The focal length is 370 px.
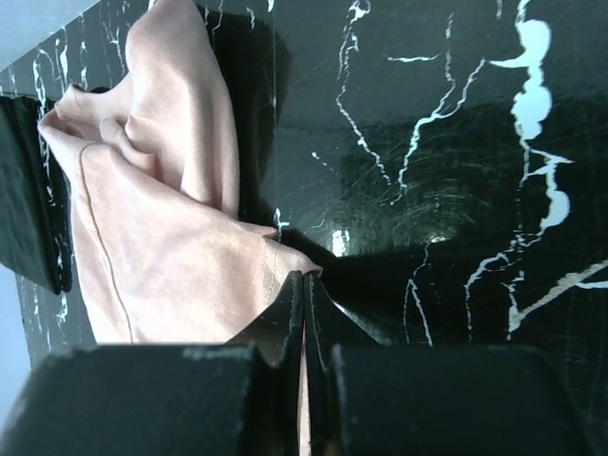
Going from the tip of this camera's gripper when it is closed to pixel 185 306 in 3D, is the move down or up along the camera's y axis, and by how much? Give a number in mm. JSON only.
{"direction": "down", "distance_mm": 20}

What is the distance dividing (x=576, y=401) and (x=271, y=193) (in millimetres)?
125

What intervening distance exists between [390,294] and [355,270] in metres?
0.016

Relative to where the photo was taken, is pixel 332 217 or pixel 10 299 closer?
pixel 332 217

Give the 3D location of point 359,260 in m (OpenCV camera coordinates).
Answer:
(0.019, 0.011, 0.137)

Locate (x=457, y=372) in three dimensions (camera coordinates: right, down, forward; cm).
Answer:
(1.3, 1.2, 3.3)

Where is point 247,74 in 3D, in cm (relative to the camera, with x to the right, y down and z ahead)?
(-2.6, -6.8, 16.1)

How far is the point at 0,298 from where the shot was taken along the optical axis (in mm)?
593

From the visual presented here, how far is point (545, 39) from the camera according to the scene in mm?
90

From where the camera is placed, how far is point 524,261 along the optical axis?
101 millimetres

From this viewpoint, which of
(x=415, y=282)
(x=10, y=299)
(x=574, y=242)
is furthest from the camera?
(x=10, y=299)

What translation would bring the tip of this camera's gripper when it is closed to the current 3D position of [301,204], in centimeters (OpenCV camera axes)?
(-0.1, -3.0, 0.3)

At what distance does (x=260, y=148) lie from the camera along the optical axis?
0.534 ft

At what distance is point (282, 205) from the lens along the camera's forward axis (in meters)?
0.159

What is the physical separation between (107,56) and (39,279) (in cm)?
29.9

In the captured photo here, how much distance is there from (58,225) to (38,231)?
0.093 feet

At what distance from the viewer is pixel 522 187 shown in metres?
0.099

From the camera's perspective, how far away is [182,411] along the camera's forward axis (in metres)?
0.031

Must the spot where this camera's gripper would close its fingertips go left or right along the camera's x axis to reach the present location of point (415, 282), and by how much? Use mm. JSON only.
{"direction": "right", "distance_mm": 38}

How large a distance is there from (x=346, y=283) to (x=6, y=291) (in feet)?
2.234

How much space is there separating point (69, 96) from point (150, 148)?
4.60 inches

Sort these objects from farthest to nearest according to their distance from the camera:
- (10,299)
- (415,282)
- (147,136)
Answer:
(10,299)
(147,136)
(415,282)

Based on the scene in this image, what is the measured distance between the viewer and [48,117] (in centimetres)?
27.7

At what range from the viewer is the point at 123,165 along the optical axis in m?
0.207

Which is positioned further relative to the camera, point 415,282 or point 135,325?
point 135,325

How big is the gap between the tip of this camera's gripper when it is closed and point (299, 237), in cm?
1.8

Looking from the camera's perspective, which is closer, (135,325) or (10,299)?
(135,325)
